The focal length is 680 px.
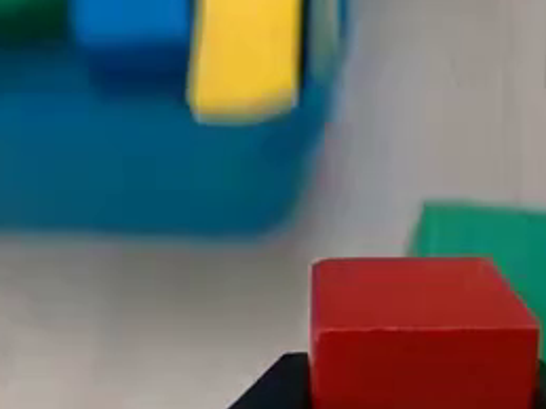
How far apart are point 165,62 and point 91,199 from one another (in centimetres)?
4.9

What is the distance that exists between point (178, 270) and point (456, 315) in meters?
0.094

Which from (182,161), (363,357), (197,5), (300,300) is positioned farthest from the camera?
(197,5)

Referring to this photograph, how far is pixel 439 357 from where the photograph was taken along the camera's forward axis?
80 millimetres

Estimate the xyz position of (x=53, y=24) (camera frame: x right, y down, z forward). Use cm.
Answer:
(-5.6, -4.6, 18.7)

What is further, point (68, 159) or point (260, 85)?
point (260, 85)

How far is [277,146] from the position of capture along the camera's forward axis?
0.394 feet

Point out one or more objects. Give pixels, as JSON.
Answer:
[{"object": "green block", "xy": [500, 258]}]

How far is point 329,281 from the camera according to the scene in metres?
0.098

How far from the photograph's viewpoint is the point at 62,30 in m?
0.188

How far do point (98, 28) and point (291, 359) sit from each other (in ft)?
0.352

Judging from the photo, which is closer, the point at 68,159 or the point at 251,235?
the point at 68,159

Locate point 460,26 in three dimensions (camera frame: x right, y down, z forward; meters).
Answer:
(0.053, -0.049, 0.192)

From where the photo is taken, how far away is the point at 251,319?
15.9 cm

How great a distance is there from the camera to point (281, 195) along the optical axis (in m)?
0.147

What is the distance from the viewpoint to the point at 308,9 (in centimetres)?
17.9

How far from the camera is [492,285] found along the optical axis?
9.4cm

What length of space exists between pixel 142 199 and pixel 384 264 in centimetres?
5.9
